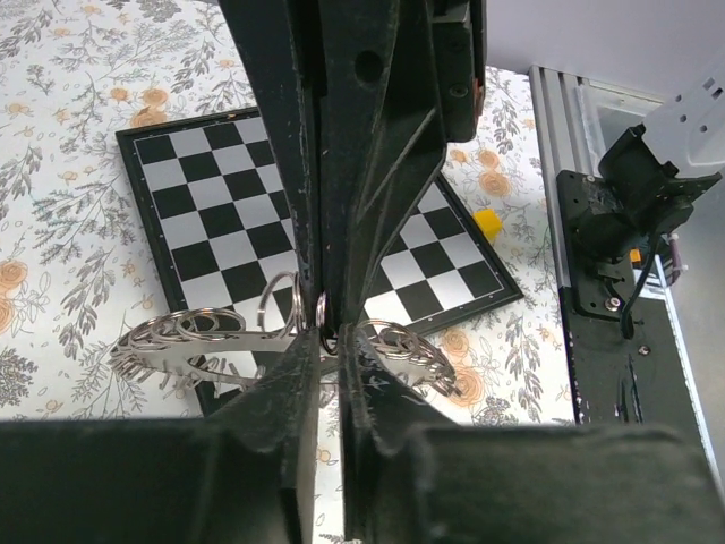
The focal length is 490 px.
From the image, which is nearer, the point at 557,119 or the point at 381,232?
the point at 381,232

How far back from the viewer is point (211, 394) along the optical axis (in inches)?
14.75

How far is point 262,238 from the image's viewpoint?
1.504 feet

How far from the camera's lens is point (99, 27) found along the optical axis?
59.7 cm

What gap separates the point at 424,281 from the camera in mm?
470

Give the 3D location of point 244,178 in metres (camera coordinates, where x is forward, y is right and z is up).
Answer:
(0.491, -0.121, 0.095)

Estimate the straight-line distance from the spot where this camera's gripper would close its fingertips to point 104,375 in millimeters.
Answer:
316

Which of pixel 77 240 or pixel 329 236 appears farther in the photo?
pixel 77 240

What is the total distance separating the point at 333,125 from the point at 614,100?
2.432 ft

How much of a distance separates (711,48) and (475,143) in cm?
38.2

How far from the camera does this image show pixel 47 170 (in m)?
0.47

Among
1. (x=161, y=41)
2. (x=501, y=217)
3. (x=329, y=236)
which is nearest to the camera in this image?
(x=329, y=236)

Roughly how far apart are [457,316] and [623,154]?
0.715 feet

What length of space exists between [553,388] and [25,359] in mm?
461

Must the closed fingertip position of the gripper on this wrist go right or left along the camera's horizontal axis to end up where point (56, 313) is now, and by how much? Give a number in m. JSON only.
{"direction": "left", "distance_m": 0.254}

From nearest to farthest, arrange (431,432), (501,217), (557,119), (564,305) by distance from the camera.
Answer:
(431,432) < (564,305) < (501,217) < (557,119)

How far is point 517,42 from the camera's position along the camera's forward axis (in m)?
0.71

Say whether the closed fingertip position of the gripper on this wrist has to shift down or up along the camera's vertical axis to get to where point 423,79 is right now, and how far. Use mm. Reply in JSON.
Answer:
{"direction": "up", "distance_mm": 77}

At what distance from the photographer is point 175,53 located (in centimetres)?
60.0

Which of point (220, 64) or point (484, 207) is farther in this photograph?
point (220, 64)

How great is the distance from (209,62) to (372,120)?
56.2cm

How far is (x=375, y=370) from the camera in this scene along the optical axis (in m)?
0.10

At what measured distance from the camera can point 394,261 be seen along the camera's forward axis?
476 millimetres

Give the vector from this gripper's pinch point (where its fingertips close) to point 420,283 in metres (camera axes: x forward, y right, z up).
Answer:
(0.320, 0.064, 0.009)

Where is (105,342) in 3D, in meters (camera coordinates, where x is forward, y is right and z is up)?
(0.399, -0.216, -0.060)

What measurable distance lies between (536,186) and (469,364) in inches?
10.38

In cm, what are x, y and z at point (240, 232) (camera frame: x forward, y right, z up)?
(45.7, -11.5, 3.7)
